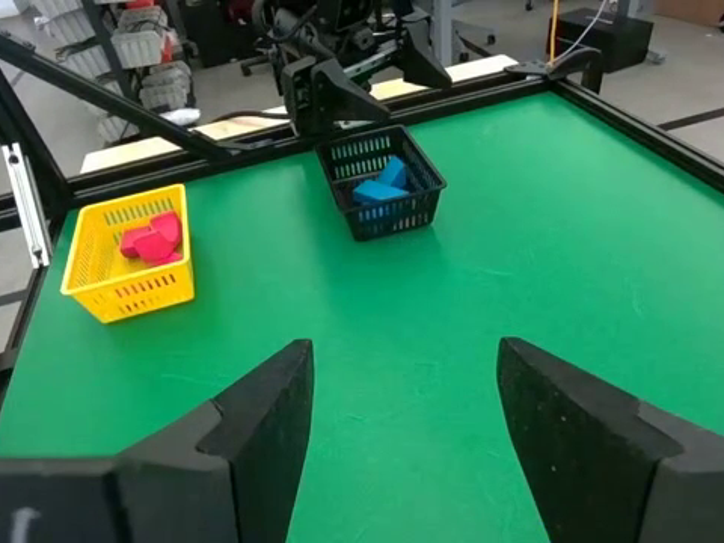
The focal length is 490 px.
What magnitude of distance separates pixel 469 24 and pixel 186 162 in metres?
3.207

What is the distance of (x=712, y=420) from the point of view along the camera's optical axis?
1.051ft

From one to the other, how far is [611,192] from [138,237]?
501 mm

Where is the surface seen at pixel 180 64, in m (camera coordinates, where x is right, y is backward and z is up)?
(-1.060, -2.818, 1.207)

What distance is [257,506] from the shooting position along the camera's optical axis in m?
0.066

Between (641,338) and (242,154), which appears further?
(242,154)

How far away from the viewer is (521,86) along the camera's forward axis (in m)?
0.705

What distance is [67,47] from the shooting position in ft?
7.470

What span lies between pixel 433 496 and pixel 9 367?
0.385m

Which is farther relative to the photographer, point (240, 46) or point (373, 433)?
point (240, 46)

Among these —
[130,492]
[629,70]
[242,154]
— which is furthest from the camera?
[629,70]

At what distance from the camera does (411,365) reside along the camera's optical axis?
385 millimetres

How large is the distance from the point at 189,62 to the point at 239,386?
387.1 cm

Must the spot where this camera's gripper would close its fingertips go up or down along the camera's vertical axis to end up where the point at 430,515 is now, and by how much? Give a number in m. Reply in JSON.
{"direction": "down", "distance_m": 0.131}

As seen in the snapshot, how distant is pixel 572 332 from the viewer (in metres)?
0.389

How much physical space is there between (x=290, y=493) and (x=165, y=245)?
0.462 m

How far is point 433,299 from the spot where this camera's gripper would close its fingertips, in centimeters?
33.1

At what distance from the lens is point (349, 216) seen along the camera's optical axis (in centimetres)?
47.8

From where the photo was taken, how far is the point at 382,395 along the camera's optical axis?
14.44 inches

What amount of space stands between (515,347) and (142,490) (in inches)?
3.02

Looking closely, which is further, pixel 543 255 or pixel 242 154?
pixel 242 154

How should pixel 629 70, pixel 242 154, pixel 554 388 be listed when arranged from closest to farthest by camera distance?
pixel 554 388
pixel 242 154
pixel 629 70

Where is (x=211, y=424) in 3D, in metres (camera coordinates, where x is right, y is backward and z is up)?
(-0.020, -0.065, -0.021)

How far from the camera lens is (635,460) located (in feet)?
0.198

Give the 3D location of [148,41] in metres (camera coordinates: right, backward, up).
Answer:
(-1.075, -2.429, 1.157)

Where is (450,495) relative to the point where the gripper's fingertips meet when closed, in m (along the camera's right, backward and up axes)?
(0.046, -0.197, -0.122)

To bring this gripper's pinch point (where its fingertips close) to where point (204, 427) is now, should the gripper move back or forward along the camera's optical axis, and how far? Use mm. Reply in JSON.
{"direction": "back", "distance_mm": 45}
